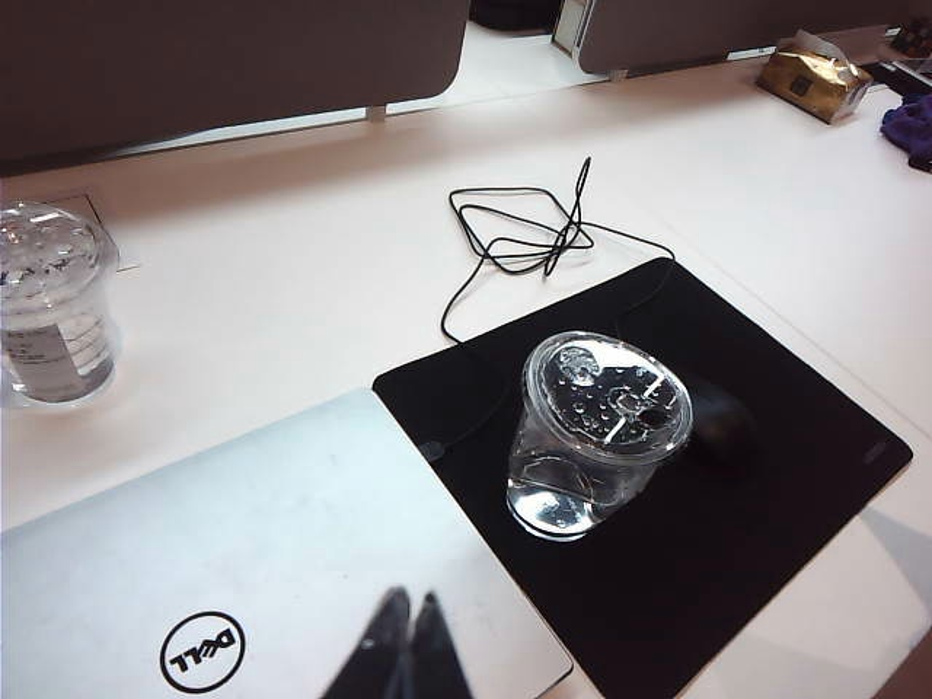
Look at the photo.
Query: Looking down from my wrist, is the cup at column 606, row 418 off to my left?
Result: No
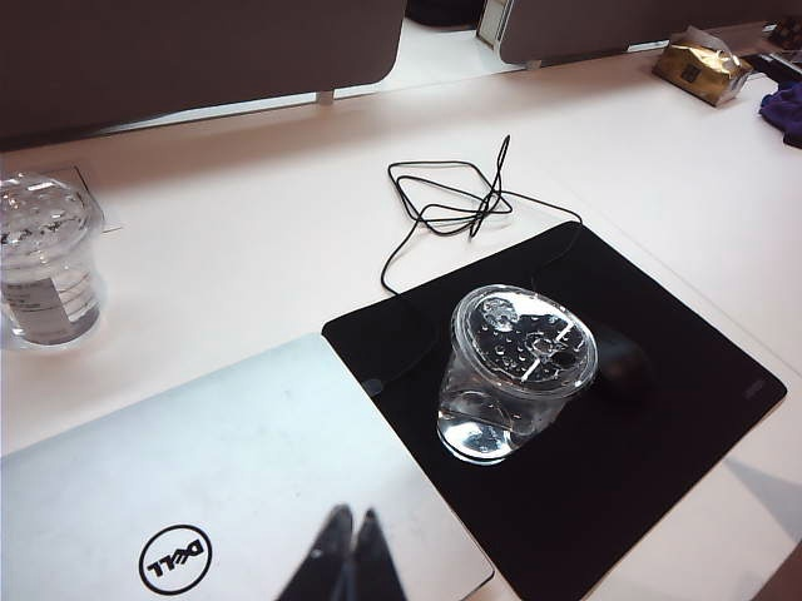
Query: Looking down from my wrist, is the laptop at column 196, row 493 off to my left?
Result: Yes
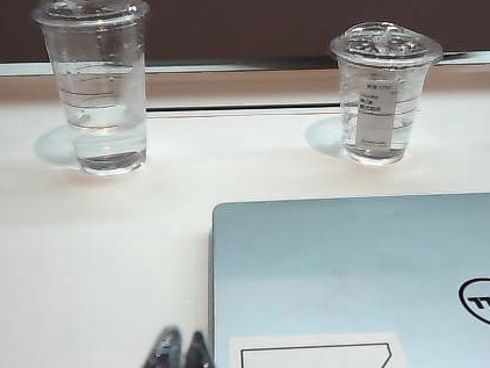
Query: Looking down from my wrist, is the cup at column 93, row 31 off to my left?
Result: Yes
